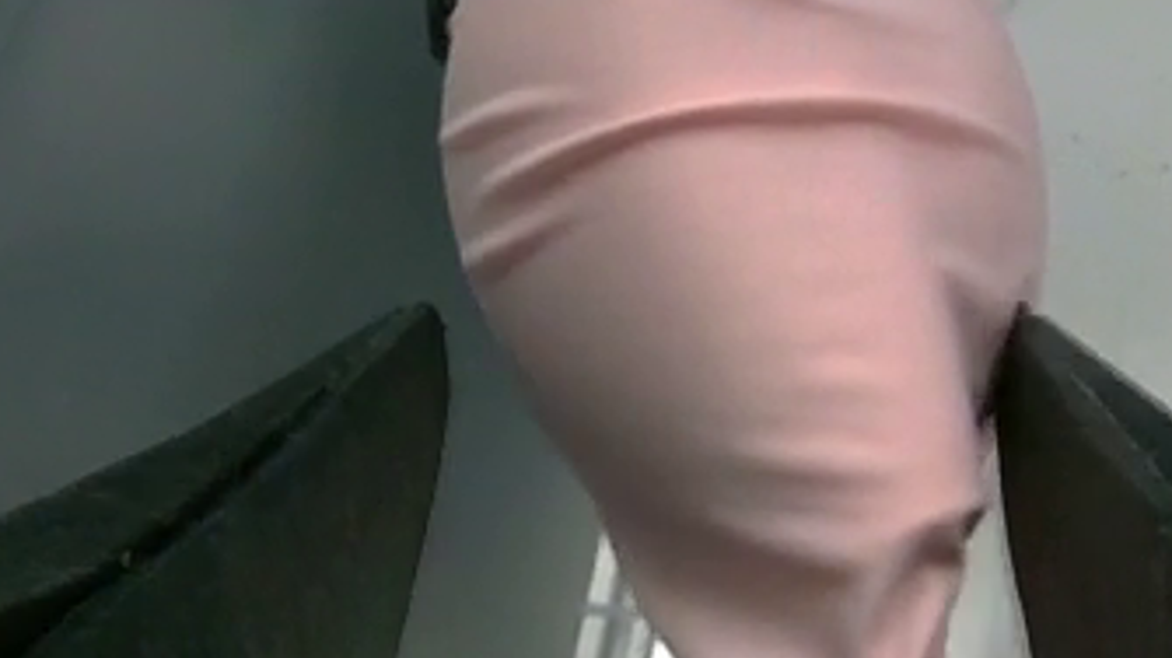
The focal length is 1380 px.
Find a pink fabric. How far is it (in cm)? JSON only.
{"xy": [746, 183], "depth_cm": 11.5}
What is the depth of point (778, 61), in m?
0.118
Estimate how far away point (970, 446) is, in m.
0.117
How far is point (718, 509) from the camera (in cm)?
11.6
